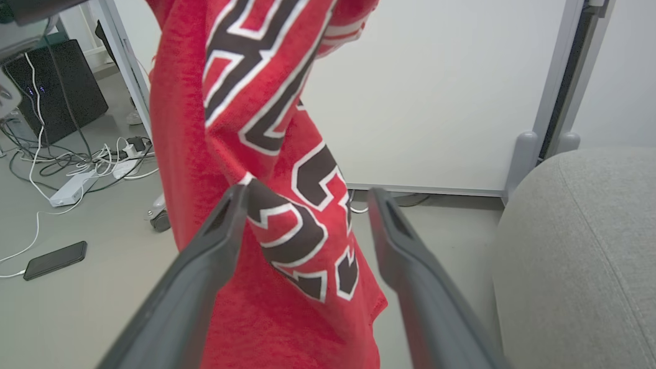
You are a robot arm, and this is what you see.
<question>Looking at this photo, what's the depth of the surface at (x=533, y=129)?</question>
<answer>roughly 661 millimeters</answer>
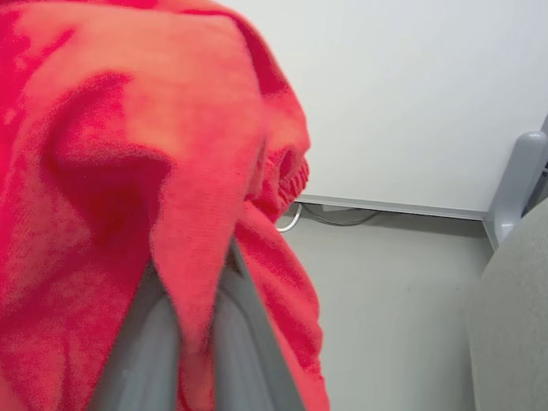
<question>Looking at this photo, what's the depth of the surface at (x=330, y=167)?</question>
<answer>roughly 721 millimeters</answer>
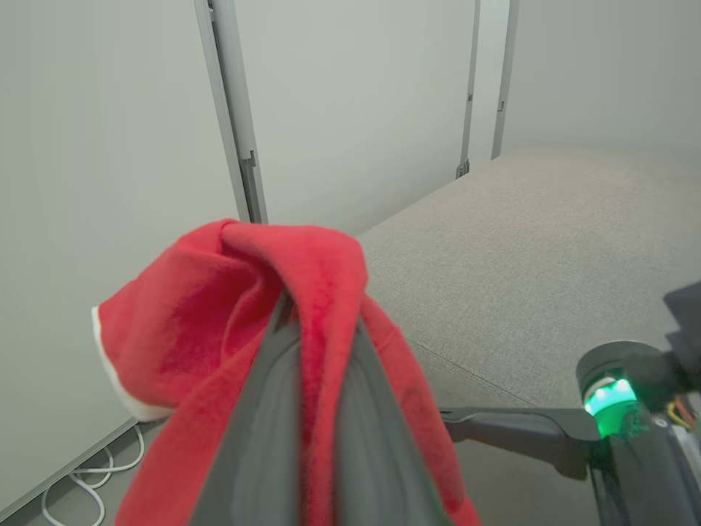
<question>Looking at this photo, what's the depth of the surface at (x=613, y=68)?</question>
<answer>roughly 1080 millimeters</answer>
